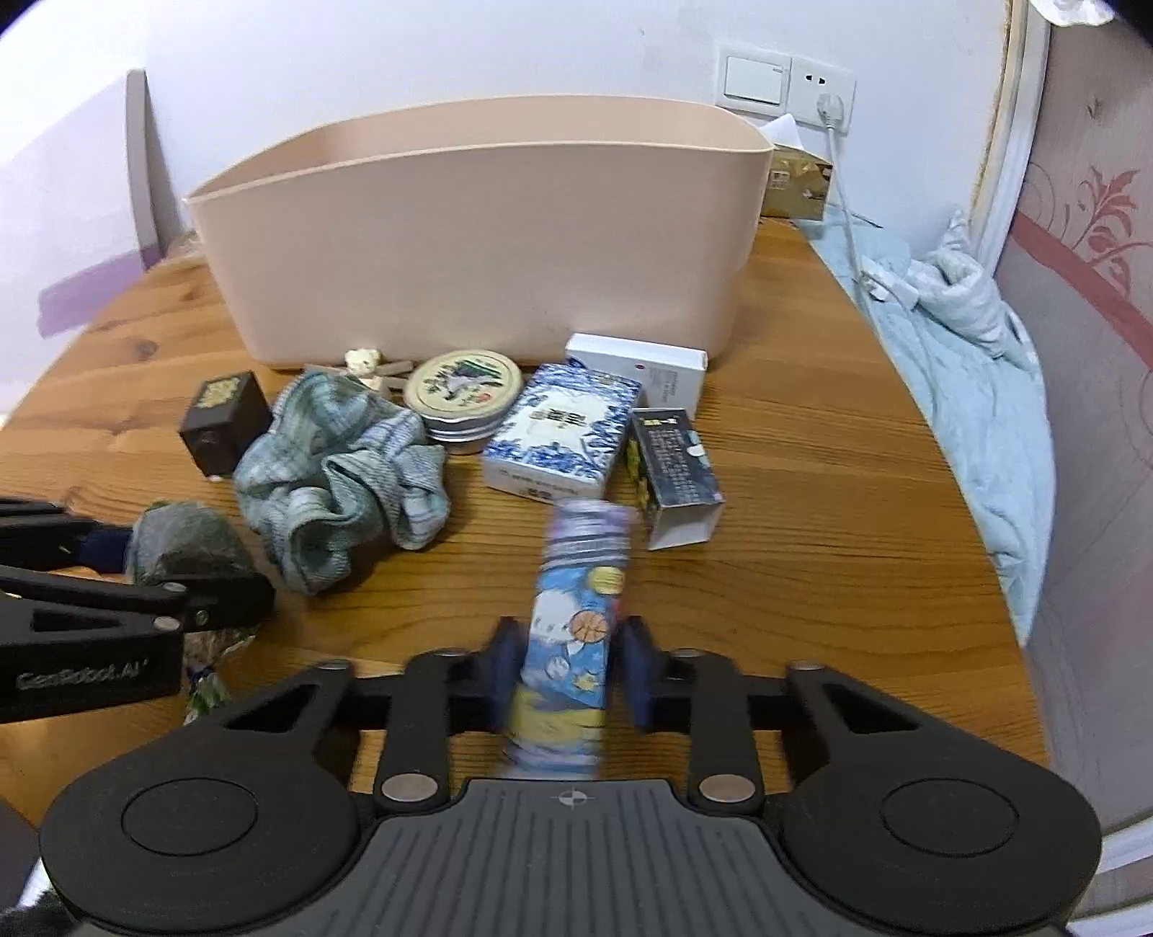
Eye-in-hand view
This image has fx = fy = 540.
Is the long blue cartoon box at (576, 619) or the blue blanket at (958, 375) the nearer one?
The long blue cartoon box
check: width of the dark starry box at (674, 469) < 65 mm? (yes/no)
Yes
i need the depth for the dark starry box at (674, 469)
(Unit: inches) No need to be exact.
~7 in
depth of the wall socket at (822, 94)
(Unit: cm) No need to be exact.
~45 cm
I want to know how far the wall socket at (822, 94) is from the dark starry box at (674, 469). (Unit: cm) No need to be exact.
~60 cm
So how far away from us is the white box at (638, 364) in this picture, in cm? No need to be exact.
~22 cm
